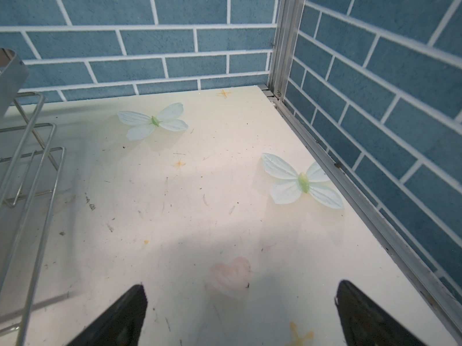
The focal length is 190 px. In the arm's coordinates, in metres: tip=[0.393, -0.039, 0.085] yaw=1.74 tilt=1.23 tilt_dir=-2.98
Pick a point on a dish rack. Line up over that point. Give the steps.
Dish rack: at (5, 63)
Spot straight below the gripper: (232, 324)
Error right in the picture ≈ -0.176 m
Error up in the picture ≈ 0.134 m
Picture right, in the arm's axes = (cos(yaw), sin(yaw)) = (cos(1.74), sin(1.74)) = (-0.168, 0.986)
Picture up, in the arm's axes = (-sin(yaw), cos(yaw)) = (-0.986, -0.168)
Move = error right · picture right + error up · picture up = -0.176 · (-0.168, 0.986) + 0.134 · (-0.986, -0.168) = (-0.103, -0.196) m
Target = tip + move = (0.393, -0.039) + (-0.103, -0.196) = (0.290, -0.235) m
Length of the move = √((-0.103)² + (-0.196)²) = 0.221 m
Already lined up (within 0.02 m)? 0.221 ≥ 0.02, so no
